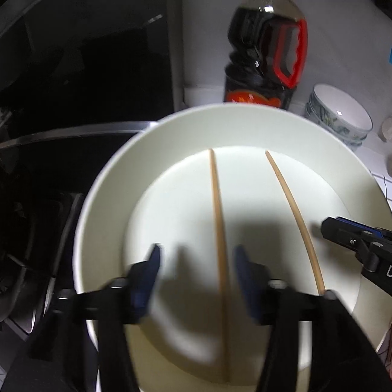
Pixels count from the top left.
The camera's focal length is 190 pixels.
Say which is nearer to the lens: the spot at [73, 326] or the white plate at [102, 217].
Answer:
spot at [73, 326]
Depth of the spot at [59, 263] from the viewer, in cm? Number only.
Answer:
16.6
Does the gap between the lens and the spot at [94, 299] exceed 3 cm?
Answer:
yes
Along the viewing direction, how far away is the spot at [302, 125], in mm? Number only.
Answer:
180
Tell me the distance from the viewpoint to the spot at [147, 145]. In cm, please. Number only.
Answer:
16.3
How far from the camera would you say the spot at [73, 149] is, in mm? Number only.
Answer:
272
